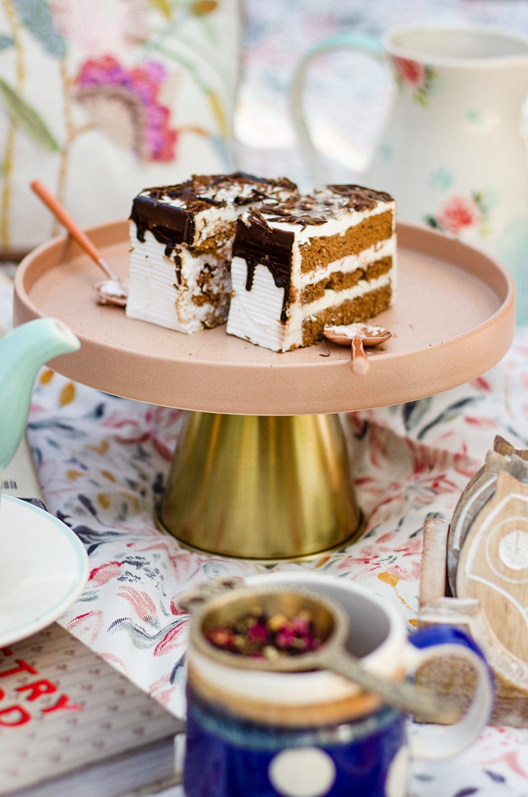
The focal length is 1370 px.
The estimated depth of the cut cake slice at pixel (189, 247) from the camera is 74.5 cm.
Width-wise, the gold metal pedestal base comes in at 10.6 cm.
A gripper closing on the cut cake slice at pixel (189, 247) needs an opening of about 6.3 cm.
